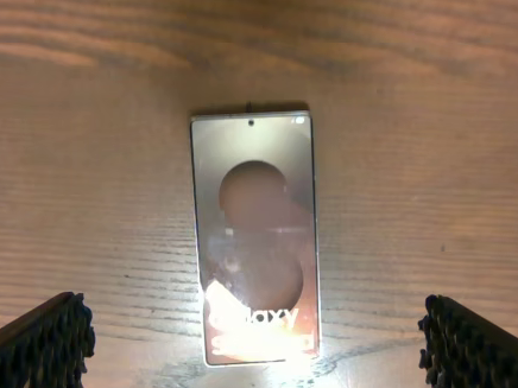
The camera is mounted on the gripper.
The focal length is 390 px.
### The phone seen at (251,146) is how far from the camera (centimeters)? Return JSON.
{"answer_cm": 24.2}

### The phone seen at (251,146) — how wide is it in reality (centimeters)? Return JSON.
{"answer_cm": 7.6}

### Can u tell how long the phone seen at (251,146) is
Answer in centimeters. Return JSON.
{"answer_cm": 16.4}

